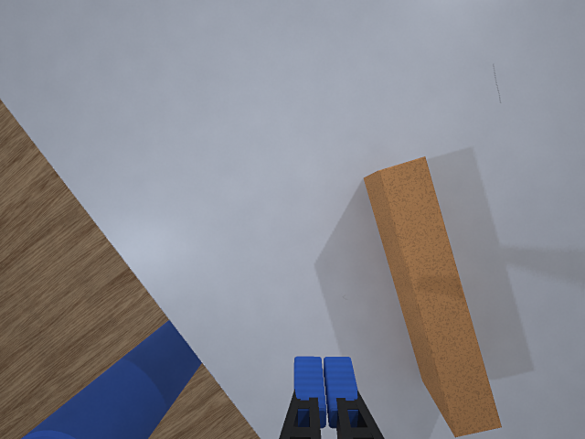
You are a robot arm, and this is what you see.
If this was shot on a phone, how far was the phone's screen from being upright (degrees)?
~84 degrees
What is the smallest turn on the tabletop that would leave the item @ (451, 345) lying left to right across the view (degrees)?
~73 degrees
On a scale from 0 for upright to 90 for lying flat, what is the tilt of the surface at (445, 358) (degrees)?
~90 degrees
